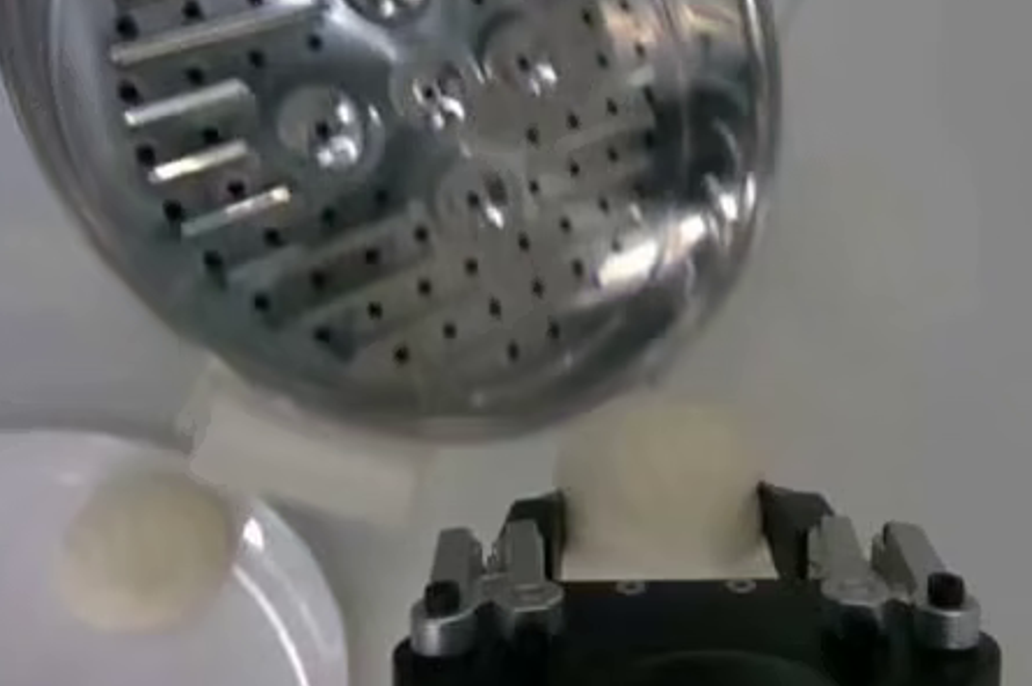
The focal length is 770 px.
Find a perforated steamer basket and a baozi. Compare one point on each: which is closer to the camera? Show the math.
Perforated steamer basket: at (386, 128), depth ≈ 33.9 cm
Baozi: at (664, 490), depth ≈ 23.4 cm
Depths: 23.4 < 33.9
Closer to the camera: baozi
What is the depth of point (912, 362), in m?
0.576
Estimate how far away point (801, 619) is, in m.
0.152
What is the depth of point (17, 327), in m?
0.392
